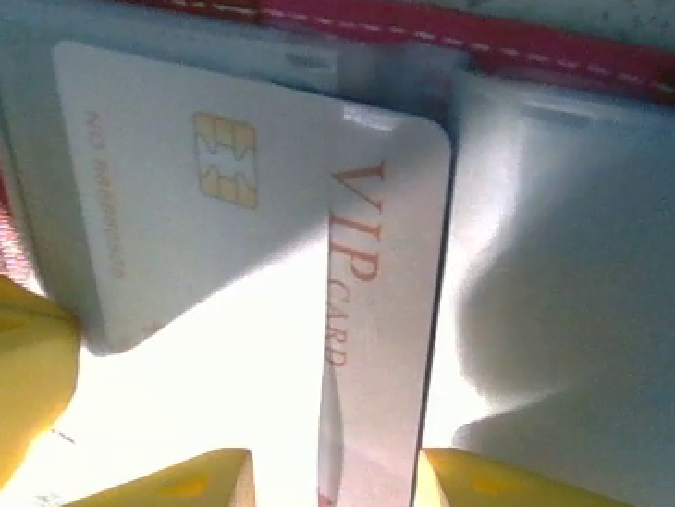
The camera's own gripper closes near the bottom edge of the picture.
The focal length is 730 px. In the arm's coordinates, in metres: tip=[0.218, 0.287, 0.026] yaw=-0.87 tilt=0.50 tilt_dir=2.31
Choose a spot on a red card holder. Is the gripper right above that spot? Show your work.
Red card holder: pixel (516, 50)
Spot straight below the gripper: (365, 440)
Error right in the picture ≈ 0.014 m
Error up in the picture ≈ 0.056 m
Picture right, in the arm's axes = (cos(yaw), sin(yaw)) = (cos(-0.87), sin(-0.87)) = (0.645, -0.764)
Picture up, in the arm's axes = (-sin(yaw), cos(yaw)) = (0.764, 0.645)
Move = error right × picture right + error up × picture up = 0.014 × (0.645, -0.764) + 0.056 × (0.764, 0.645) = (0.052, 0.025) m
New position = tip + move = (0.218, 0.287) + (0.052, 0.025) = (0.270, 0.312) m
Distance to move = √(0.052² + 0.025²) = 0.058 m
Lined up (within 0.02 m)? 0.058 ≥ 0.02, so no
